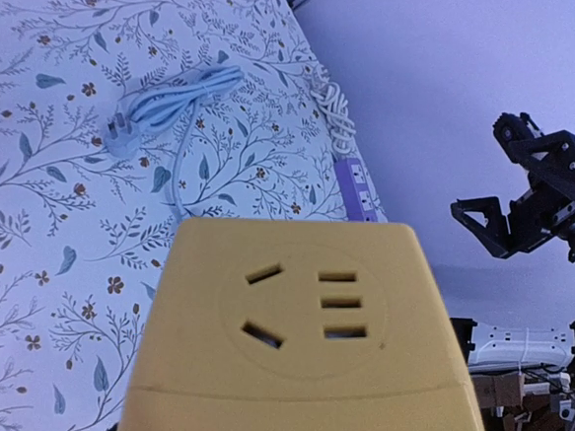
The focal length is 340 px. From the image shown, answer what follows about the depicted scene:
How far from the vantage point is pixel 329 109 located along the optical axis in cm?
59.3

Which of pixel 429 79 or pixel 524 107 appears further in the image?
pixel 429 79

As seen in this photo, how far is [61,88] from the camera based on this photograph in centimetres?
26.9

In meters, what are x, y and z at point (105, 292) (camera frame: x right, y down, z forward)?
(-0.163, 0.069, 0.266)

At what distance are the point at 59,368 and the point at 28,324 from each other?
0.044 meters

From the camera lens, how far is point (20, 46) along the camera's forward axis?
0.236 metres

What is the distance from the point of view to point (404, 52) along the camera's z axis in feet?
1.998

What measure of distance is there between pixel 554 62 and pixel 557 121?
11.2cm

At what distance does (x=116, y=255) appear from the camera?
0.282m

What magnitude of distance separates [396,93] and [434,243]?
339 millimetres

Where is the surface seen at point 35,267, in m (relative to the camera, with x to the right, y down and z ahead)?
(-0.210, 0.044, 0.224)

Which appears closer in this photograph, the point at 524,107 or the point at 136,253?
the point at 136,253

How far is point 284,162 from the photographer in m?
0.490

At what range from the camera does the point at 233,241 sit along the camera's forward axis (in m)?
0.071

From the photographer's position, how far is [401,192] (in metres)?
0.716

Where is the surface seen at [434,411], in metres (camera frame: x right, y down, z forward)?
(0.023, 0.031, 0.043)

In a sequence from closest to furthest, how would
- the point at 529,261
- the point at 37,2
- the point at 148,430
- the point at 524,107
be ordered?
1. the point at 148,430
2. the point at 37,2
3. the point at 524,107
4. the point at 529,261

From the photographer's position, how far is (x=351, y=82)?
2.301ft

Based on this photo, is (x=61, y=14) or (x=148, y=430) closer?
(x=148, y=430)

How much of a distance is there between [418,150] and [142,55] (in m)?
0.552

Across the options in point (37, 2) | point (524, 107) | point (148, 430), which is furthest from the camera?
point (524, 107)

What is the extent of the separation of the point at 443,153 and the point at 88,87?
2.063ft

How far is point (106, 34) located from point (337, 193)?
433 millimetres
